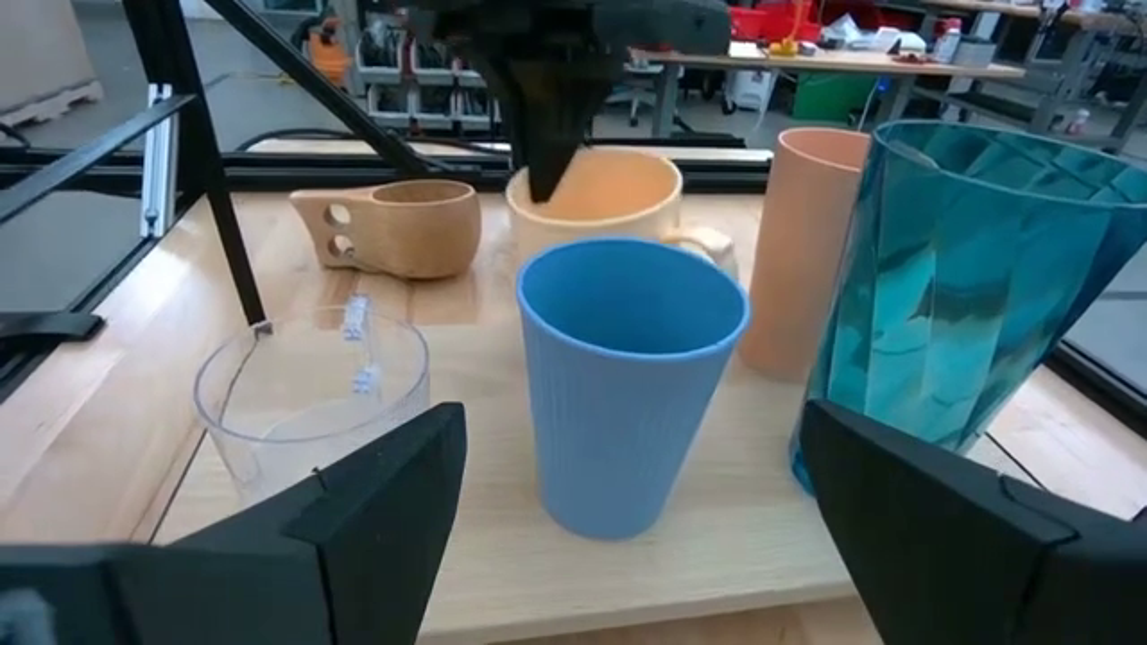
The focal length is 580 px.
**Would carrying the tan mug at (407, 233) to the teal tumbler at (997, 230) move it farther from the camera or closer to the camera?**
Closer.

**If the blue cup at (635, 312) were picked up and set down at the teal tumbler, which way would it have moved across the image: left or right?**
Right.

**Taking the tan mug as the reference point, is the blue cup to the right or to the left in the picture?**
Right.

**Is the width of the blue cup small enough for fingers that open to 90 mm? Answer yes or no.**
Yes.

**Suppose the tan mug doesn't move. Would the blue cup have to travel farther from the camera or closer to the camera to reach it?**
Farther.

